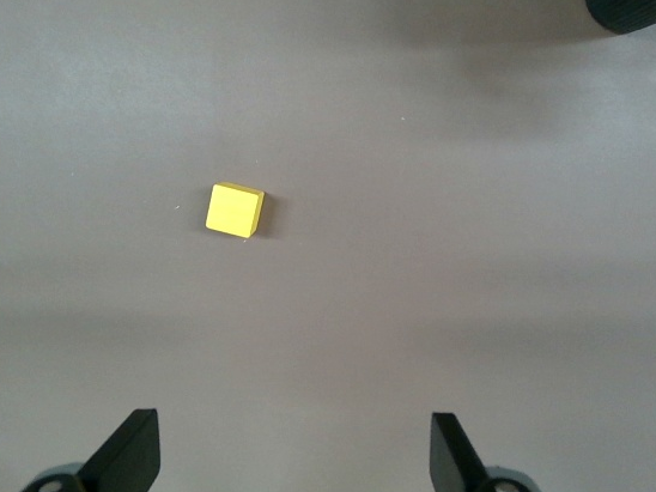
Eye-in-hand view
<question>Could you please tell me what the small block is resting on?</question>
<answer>A plain grey surface</answer>
<question>What depth would a depth sensor at the camera report for the spot at pixel (611, 103) (cm)? Round it. Return JSON.</question>
<answer>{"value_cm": 52}</answer>
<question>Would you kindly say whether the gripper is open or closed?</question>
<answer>The gripper is open, with its two dark fingers spread well apart.</answer>
<question>Need depth of the block at (235, 210) from the camera. Measure in cm. Round it. Return JSON.</question>
<answer>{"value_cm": 50}</answer>
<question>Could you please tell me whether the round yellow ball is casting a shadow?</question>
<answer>The yellow object is actually a cube-shaped block rather than a ball, and it does cast a shadow.</answer>
